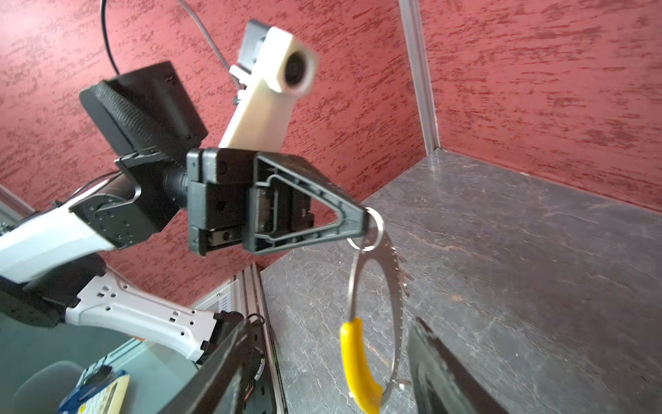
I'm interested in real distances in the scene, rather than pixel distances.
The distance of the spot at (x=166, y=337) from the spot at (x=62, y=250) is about 0.189 metres.
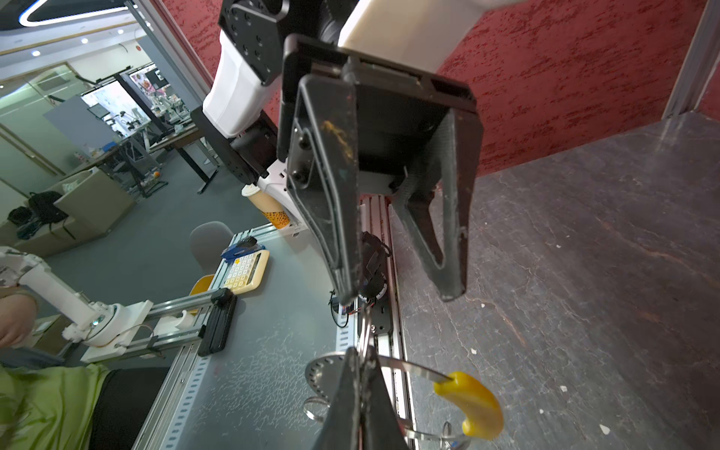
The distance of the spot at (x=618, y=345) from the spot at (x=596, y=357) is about 0.035 metres.
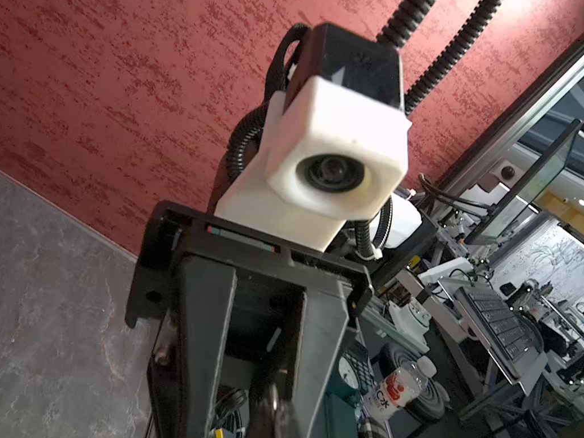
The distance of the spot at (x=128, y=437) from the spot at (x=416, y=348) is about 1.137 metres.
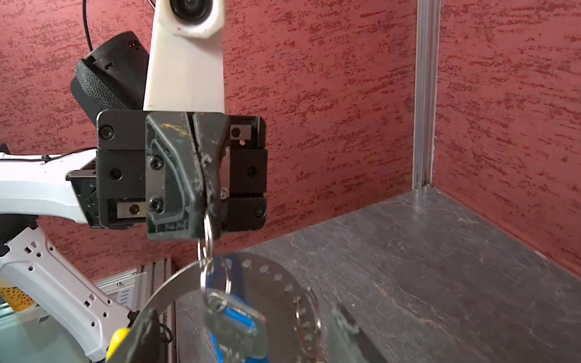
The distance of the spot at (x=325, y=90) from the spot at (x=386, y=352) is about 0.500 metres.
